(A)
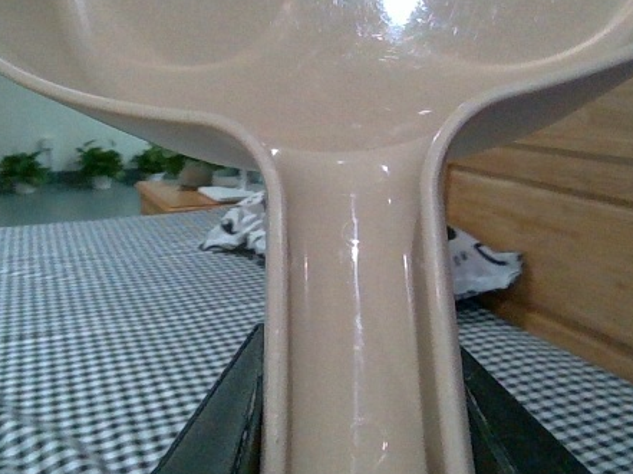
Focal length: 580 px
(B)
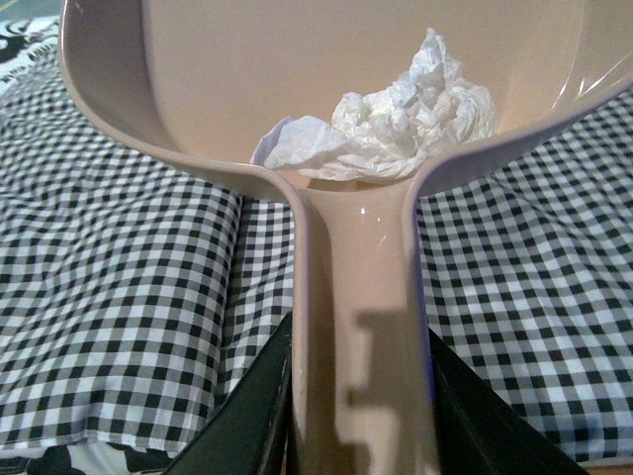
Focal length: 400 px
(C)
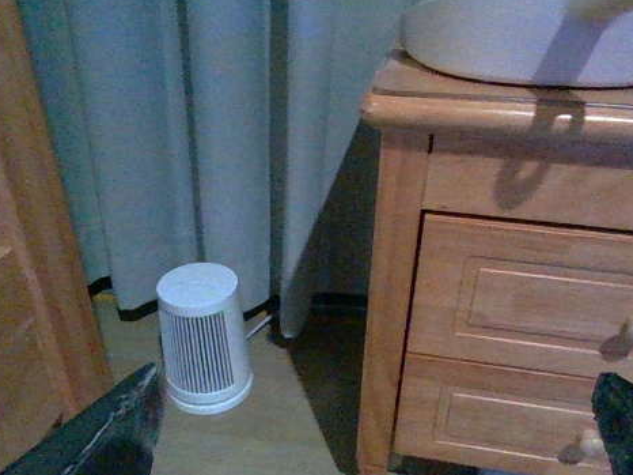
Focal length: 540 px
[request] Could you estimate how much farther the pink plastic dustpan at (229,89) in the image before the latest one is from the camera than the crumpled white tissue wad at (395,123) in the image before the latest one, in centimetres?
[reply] 4.8
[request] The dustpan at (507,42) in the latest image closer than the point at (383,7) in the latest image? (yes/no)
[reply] Yes
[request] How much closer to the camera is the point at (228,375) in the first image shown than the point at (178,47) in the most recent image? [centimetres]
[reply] 68.1
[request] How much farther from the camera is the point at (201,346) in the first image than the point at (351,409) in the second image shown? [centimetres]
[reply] 76.7
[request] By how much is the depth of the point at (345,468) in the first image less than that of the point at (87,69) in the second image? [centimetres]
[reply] 7.9
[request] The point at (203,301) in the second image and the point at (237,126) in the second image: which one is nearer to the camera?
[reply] point at (237,126) in the second image
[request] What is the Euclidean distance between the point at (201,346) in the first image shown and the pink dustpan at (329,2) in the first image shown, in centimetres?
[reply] 74.4
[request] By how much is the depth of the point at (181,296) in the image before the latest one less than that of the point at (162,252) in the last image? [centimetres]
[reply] 52.1
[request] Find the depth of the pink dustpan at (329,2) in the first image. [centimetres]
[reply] 16.6
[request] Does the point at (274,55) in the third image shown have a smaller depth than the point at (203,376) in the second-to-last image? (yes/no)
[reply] No
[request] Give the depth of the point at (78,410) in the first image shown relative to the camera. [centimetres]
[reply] 67.7
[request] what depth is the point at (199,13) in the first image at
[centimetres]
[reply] 17.4
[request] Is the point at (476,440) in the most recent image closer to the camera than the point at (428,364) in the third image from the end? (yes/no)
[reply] No
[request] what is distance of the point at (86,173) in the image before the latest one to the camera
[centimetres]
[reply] 50.6
